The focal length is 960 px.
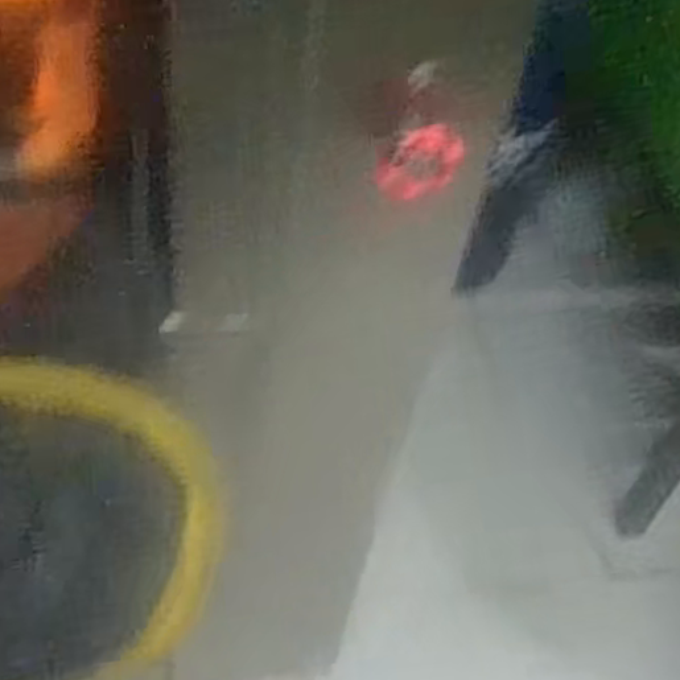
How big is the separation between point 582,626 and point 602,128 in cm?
77.1

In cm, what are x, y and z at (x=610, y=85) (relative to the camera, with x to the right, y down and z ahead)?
(43.1, -40.8, 153.8)

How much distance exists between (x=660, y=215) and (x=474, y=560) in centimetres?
60.5

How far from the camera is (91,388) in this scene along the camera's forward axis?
0.542 metres

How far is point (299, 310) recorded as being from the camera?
142.7 centimetres

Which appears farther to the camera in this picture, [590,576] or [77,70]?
[590,576]

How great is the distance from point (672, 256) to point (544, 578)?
0.528 meters

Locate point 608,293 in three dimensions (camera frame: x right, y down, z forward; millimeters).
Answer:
(455, -81, 1673)

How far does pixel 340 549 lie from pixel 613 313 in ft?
2.095

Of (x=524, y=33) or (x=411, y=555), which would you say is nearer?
(x=411, y=555)

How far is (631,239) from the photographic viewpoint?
1.595m

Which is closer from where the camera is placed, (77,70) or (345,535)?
(77,70)

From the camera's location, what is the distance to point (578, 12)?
150.4 centimetres

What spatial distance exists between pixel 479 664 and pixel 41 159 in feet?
3.225

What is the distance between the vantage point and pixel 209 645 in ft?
4.404

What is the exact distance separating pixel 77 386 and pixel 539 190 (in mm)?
1302

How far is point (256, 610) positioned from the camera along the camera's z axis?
4.513ft

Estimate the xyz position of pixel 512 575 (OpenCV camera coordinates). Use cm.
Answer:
(25.1, 34.1, 146.2)

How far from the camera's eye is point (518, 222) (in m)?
1.769

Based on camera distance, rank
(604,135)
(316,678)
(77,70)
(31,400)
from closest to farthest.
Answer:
(31,400) → (77,70) → (316,678) → (604,135)

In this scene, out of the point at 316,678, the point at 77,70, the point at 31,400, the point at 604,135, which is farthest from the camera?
the point at 604,135

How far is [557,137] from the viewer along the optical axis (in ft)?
5.390

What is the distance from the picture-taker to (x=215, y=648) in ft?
4.423
